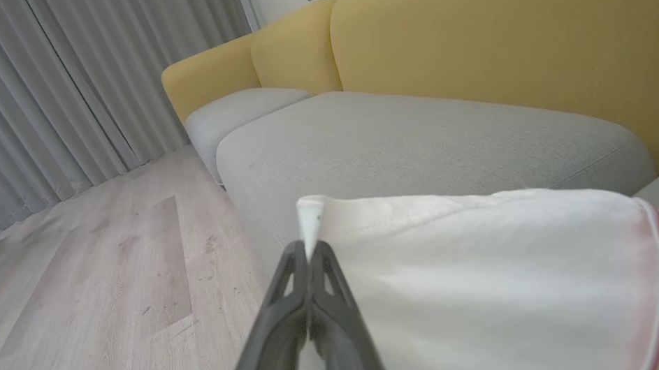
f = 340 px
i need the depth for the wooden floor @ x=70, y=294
1.26 m.

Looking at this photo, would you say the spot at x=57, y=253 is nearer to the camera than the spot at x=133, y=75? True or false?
True.

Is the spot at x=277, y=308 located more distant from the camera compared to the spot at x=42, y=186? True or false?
False.

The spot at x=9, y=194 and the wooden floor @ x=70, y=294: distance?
2.19 m.

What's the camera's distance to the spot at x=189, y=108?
2.42 m.

